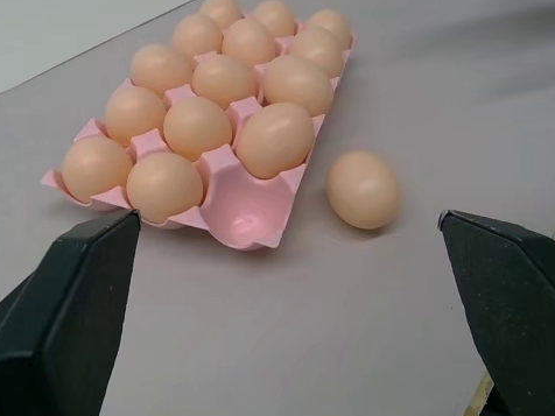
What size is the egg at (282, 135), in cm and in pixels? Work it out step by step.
Physical size ≈ 4.5 cm
Opposite edges: (242, 162), (309, 118)
Apparent size = √((309 − 242)² + (162 − 118)²) = 80 px
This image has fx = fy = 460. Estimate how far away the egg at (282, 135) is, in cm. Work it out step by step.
Depth = focal length × physical size ÷ apparent size = 460 × 4.5 ÷ 80 = 25.9 cm
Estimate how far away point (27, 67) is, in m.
0.37
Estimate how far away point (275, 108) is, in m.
0.26
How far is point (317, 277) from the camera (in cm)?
22.9
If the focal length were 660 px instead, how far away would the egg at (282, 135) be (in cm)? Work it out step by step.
Depth = focal length × physical size ÷ apparent size = 660 × 4.5 ÷ 80 = 37.1 cm
